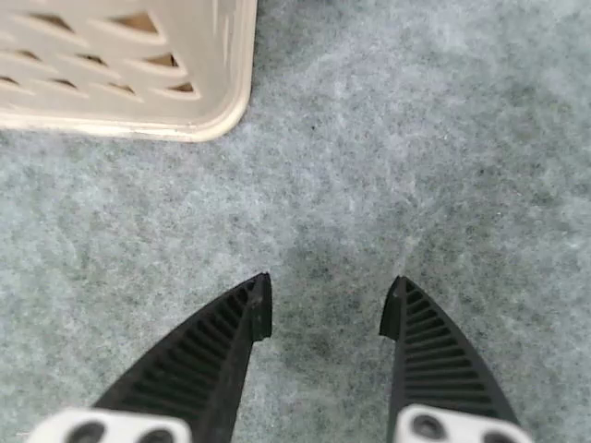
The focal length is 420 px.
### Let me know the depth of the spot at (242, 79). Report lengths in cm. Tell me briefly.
14.5 cm, roughly.

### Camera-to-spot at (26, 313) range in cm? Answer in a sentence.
It's roughly 14.5 cm from the lens.

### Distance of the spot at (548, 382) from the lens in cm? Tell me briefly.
Looks like 13.4 cm.

